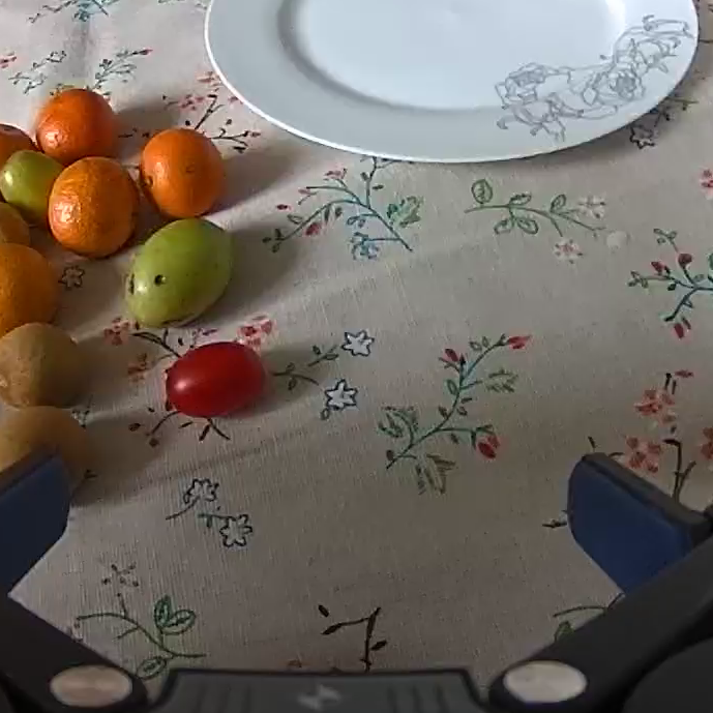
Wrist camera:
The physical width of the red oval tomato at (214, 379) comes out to 3 cm.
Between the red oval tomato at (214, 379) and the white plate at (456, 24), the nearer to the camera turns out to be the red oval tomato.
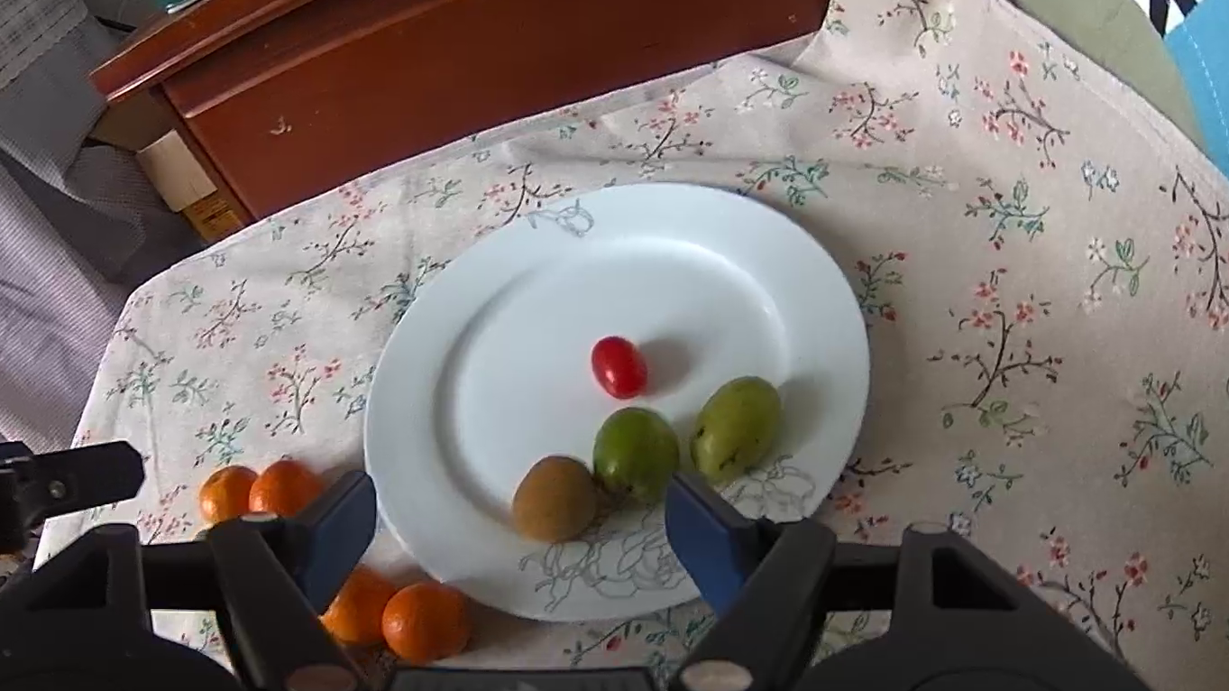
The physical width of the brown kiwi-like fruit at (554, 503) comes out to 3 cm.
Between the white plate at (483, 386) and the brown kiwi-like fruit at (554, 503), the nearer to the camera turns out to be the brown kiwi-like fruit.
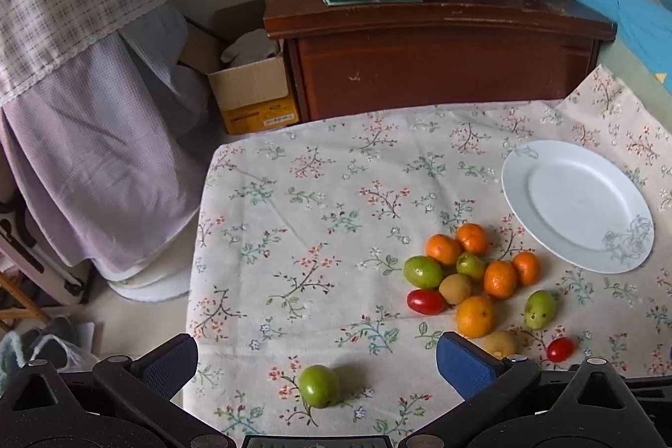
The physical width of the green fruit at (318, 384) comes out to 3 cm.
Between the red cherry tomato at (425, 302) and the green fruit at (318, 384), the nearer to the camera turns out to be the green fruit.
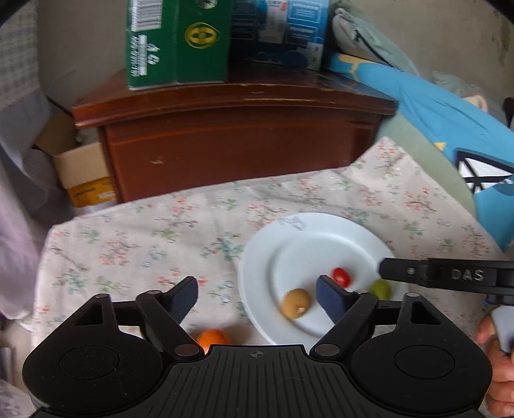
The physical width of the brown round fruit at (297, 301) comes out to 3 cm.
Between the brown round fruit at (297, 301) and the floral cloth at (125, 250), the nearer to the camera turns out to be the brown round fruit.
